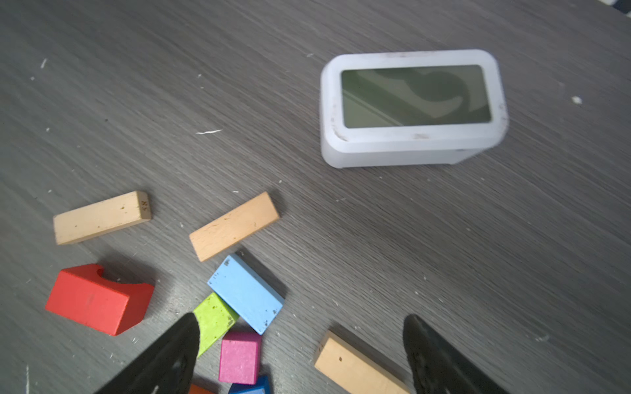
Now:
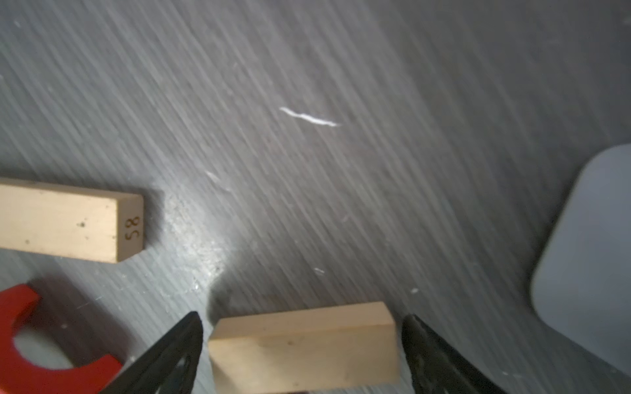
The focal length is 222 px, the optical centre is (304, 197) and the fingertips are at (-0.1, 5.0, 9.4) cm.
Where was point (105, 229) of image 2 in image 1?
[133, 205]
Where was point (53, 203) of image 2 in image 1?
[107, 204]
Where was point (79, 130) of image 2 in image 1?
[112, 178]
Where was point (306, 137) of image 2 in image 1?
[210, 139]
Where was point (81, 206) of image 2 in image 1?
[120, 200]
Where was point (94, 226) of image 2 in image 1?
[128, 206]
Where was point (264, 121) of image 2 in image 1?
[191, 140]
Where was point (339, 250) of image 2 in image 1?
[241, 178]
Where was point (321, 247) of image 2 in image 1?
[232, 180]
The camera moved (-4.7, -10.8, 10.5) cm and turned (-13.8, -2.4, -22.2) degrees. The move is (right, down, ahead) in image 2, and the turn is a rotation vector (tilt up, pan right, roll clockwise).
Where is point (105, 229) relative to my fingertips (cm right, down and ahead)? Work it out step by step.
Same point in image 1: (133, 205)
Lens distortion: small
With the camera's turn undone = (133, 205) rotated by (13.8, 2.4, 22.2) degrees = (158, 87)
Disparity in y = 87 - 229 = -142 px
Pixels from centre = 87 - 197 = -110 px
Depth = (focal length * move down - pixels from centre * move ahead) / disparity = (222 * (-10.8) - (-110) * 10.5) / (-142) = (-2397.6 - (-1155)) / (-142) = -1242.6 / (-142) = 8.8 cm
Right of the camera = (x - centre x) * depth / focal length = (105 - 304) * 8.8 / 222 = -7.9 cm
Down from the camera = (y - centre y) * depth / focal length = (229 - 197) * 8.8 / 222 = 1.3 cm
Offset = (right, down, depth) - fingertips = (-7.9, 1.3, 8.8) - (-0.1, 5.0, 9.4) = (-7.8, -3.7, -0.6) cm
Between the fingers? no
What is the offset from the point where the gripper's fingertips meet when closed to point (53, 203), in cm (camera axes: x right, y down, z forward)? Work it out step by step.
Same point in image 1: (107, 204)
Lens distortion: small
With the camera's turn undone = (107, 204) rotated by (13.8, 2.4, 22.2) degrees = (134, 76)
Disparity in y = 76 - 203 = -127 px
Pixels from centre = 76 - 197 = -121 px
Depth = (focal length * move down - pixels from centre * move ahead) / disparity = (222 * (-10.8) - (-121) * 10.5) / (-127) = (-2397.6 - (-1270.5)) / (-127) = -1127.1 / (-127) = 8.9 cm
Right of the camera = (x - centre x) * depth / focal length = (53 - 304) * 8.9 / 222 = -10.1 cm
Down from the camera = (y - centre y) * depth / focal length = (203 - 197) * 8.9 / 222 = 0.2 cm
Offset = (right, down, depth) - fingertips = (-10.1, 0.2, 8.9) - (-0.1, 5.0, 9.4) = (-10.0, -4.8, -0.5) cm
Between the fingers? no
